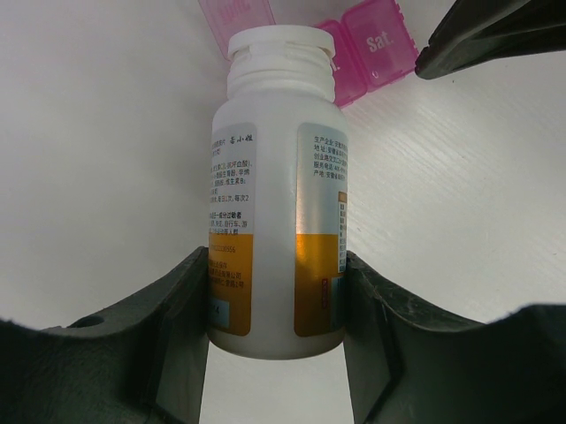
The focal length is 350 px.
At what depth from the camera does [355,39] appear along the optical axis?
0.163 meters

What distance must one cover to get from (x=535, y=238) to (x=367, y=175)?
0.359ft

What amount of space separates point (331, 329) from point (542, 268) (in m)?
0.169

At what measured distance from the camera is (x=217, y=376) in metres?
0.201

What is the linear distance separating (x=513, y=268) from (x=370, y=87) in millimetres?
139

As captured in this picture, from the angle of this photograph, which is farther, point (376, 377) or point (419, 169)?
point (419, 169)

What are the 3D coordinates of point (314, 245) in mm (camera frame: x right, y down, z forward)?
(9, 10, 108)

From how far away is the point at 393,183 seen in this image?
0.195 metres

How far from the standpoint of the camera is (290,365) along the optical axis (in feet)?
0.666

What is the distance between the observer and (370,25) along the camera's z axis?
0.162 meters

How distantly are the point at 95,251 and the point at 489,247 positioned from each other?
0.224 metres

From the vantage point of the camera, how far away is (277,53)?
111mm

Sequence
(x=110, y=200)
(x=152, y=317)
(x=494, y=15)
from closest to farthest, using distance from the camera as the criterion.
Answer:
(x=152, y=317), (x=494, y=15), (x=110, y=200)

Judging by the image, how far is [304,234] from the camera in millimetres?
107

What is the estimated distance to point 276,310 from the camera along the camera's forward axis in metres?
0.105

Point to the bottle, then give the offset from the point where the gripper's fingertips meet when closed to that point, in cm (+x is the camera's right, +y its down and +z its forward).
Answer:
(276, 177), offset (0.1, -2.9, -4.4)

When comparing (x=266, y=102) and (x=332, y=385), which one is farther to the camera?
(x=332, y=385)

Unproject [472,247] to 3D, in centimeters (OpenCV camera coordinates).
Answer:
(11.1, 2.0, 20.2)
